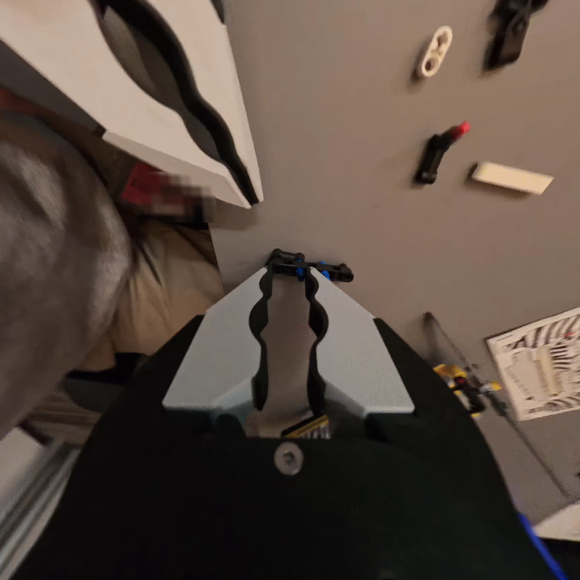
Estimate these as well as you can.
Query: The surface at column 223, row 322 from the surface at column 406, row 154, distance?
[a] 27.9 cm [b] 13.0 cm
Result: [b]
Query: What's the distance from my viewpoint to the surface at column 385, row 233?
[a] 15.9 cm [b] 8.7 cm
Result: [a]
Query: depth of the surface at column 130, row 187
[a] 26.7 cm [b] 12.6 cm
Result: [a]
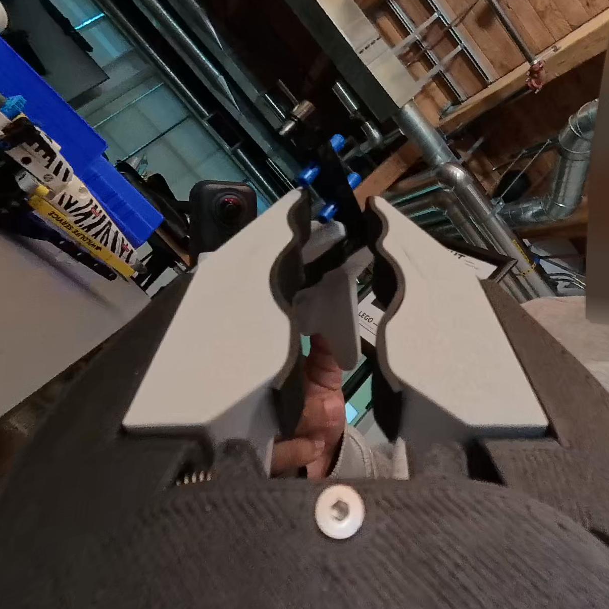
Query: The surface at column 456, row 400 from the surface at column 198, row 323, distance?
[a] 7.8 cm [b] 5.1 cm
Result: [b]
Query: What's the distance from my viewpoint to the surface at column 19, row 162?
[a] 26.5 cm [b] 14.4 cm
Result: [a]
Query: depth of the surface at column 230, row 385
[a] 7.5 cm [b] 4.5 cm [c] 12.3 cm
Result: [a]
